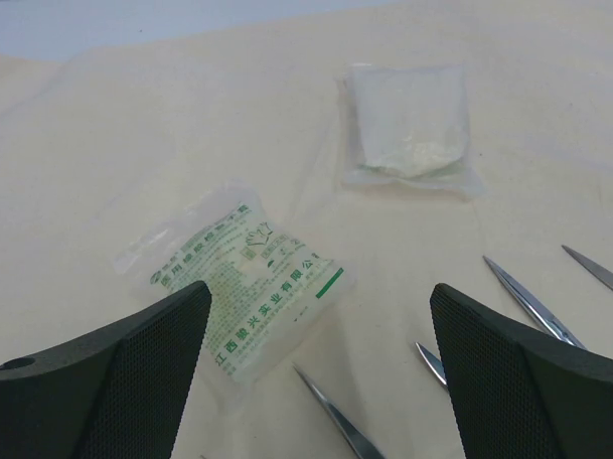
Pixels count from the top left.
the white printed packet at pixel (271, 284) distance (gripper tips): 53 millimetres.
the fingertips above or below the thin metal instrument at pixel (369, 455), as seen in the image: Above.
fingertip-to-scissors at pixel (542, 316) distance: 146 millimetres.
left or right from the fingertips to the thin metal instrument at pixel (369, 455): Right.
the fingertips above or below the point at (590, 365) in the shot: Above.
